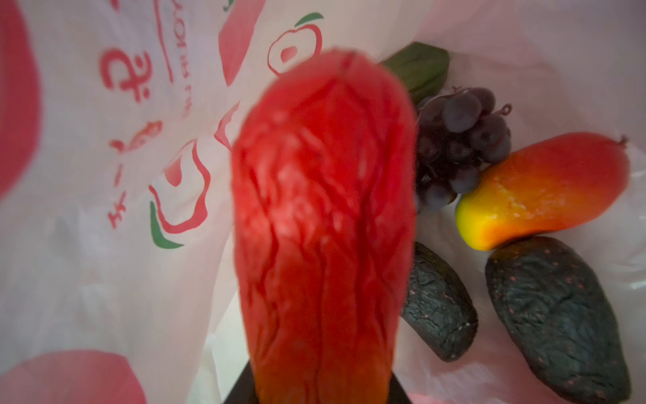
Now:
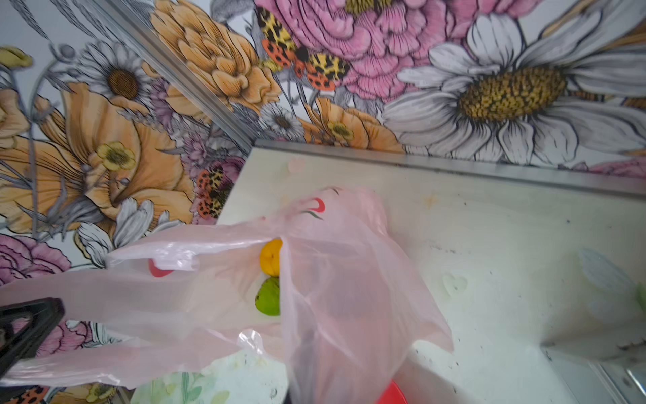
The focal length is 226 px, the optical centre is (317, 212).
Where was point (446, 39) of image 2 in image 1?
out of view
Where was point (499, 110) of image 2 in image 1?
out of view
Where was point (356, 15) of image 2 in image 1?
out of view
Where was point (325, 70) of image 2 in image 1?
out of view
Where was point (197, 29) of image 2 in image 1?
out of view
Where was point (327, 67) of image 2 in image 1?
out of view
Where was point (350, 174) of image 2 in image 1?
out of view
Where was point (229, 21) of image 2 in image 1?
out of view
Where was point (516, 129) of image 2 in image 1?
out of view
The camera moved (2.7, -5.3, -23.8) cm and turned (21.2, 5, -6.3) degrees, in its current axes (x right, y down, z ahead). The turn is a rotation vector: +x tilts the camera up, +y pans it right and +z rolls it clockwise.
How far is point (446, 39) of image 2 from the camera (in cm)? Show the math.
Match in image 1: out of view, so can't triangulate
Depth by eye ~ 25.7 cm
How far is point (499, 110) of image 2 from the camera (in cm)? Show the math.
Match in image 1: out of view, so can't triangulate
Depth by eye ~ 30.6 cm
